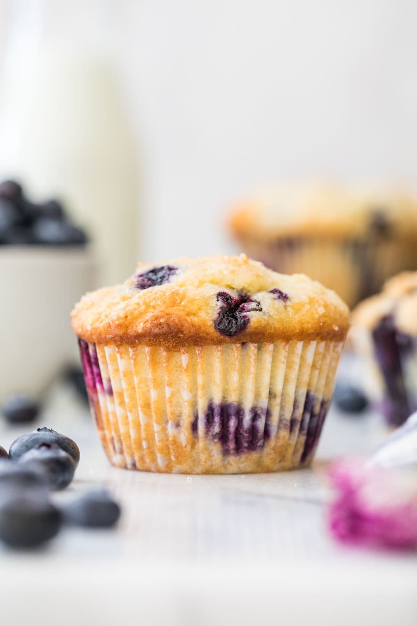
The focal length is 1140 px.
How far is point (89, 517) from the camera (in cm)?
23.9
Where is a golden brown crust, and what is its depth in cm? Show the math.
Pixel: (203, 307)
Opposite edges: (74, 311), (344, 303)
Apparent span = sqrt((344 - 74)**2 + (311 - 303)**2) = 270 px
Physical span ~ 7.2 cm
Depth = focal length * physical span / apparent span = 1140 * 7.2 / 270 = 30.4 cm
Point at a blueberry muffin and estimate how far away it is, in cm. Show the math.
Pixel: (211, 365)
Opposite edges: (83, 369), (337, 361)
Apparent span = sqrt((337 - 83)**2 + (369 - 361)**2) = 254 px
Physical span ~ 6.8 cm
Depth = focal length * physical span / apparent span = 1140 * 6.8 / 254 = 30.5 cm
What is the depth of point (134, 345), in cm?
30.2
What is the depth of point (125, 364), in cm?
30.7
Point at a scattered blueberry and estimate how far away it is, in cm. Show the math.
Pixel: (41, 439)
Opposite edges: (12, 442), (77, 446)
Apparent span = sqrt((77 - 12)**2 + (446 - 442)**2) = 65 px
Physical span ~ 1.6 cm
Depth = focal length * physical span / apparent span = 1140 * 1.6 / 65 = 28.1 cm
